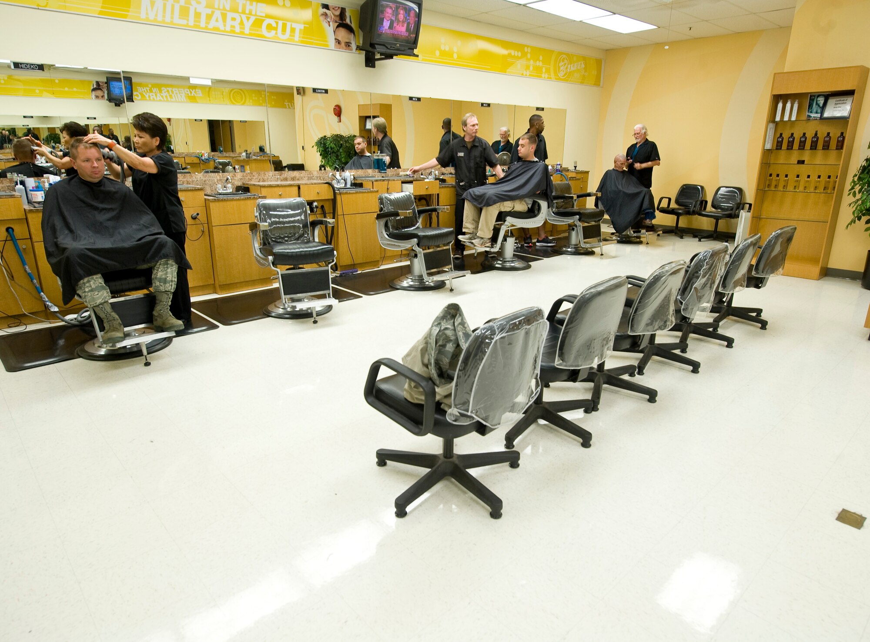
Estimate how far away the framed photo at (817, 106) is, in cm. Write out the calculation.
Edges: (818, 94), (814, 119)
Real size ≈ 26.2 cm
Size in the image = sqrt((818 - 814)^2 + (119 - 94)^2) = 25 px
Focal length ≈ 520 px
Depth = focal length * real size / size in the image = 520 * 26.2 / 25 = 545.0 cm
